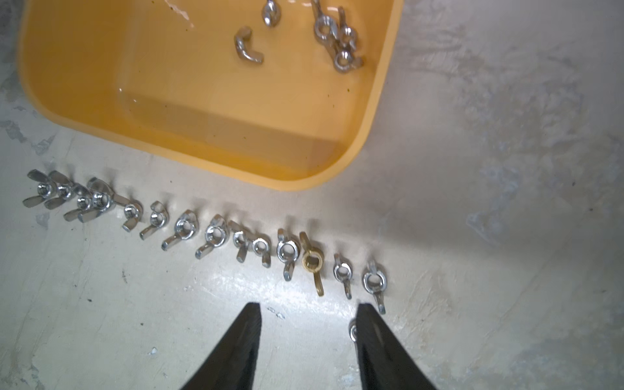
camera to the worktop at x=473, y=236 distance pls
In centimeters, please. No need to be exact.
~18 cm
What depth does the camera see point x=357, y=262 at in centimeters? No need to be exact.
~19 cm
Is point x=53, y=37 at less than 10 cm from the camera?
no
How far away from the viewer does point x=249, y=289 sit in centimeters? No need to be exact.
~20 cm
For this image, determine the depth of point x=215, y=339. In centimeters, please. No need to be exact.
~21 cm
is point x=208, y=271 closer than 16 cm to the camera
no
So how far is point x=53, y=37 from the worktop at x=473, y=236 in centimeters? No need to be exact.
~36 cm
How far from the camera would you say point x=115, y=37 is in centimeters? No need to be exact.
~20 cm
